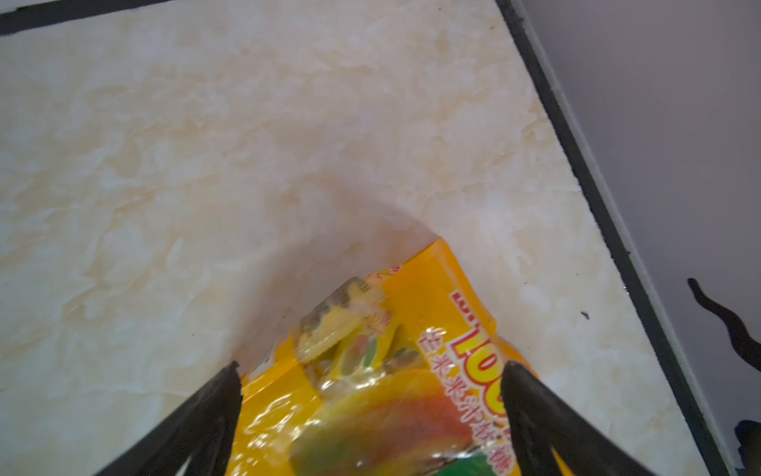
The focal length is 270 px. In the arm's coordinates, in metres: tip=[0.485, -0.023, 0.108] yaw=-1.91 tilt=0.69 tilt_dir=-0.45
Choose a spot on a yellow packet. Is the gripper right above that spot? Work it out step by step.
Yellow packet: at (383, 412)
Spot straight below the gripper: (359, 352)
Error right in the image ≈ 0.011 m
Error up in the image ≈ -0.025 m
Image right, in the arm's axes = (cos(yaw), sin(yaw)) = (cos(-1.91), sin(-1.91)) = (-0.333, -0.943)
Image up, in the arm's axes = (-sin(yaw), cos(yaw)) = (0.943, -0.333)
Move = error right × image right + error up × image up = 0.011 × (-0.333, -0.943) + (-0.025) × (0.943, -0.333) = (-0.027, -0.002) m
New position = tip + move = (0.485, -0.023) + (-0.027, -0.002) = (0.458, -0.025) m
Length of the move = √((-0.027)² + (-0.002)²) = 0.027 m
Lined up (within 0.02 m)? 0.027 ≥ 0.02, so no
